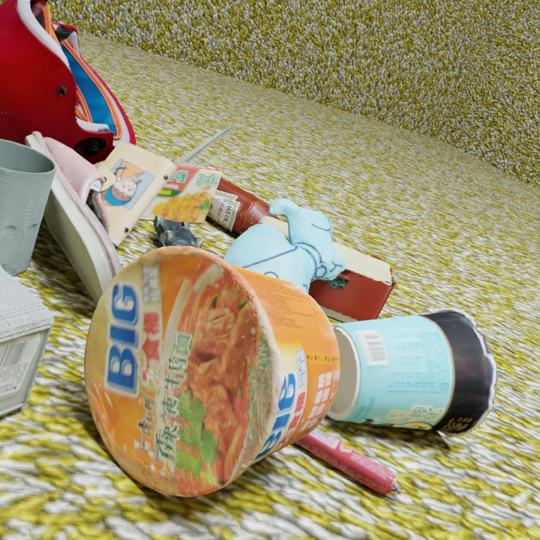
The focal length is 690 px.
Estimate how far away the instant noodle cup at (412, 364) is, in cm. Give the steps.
Endpoints: (339, 371), (495, 371)
True size: about 13.2 cm
Size in the image = 495 - 339 = 156 px
Depth = focal length * true size / size in the image = 690 * 13.2 / 156 = 58.4 cm
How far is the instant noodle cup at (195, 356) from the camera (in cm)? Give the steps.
Endpoints: (84, 370), (339, 370)
True size: about 16.9 cm
Size in the image = 339 - 84 = 255 px
Depth = focal length * true size / size in the image = 690 * 16.9 / 255 = 45.7 cm
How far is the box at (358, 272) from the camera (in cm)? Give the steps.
Endpoints: (259, 222), (392, 275)
True size: about 16.6 cm
Size in the image = sqrt((392 - 259)^2 + (275 - 222)^2) = 143 px
Depth = focal length * true size / size in the image = 690 * 16.6 / 143 = 80.1 cm
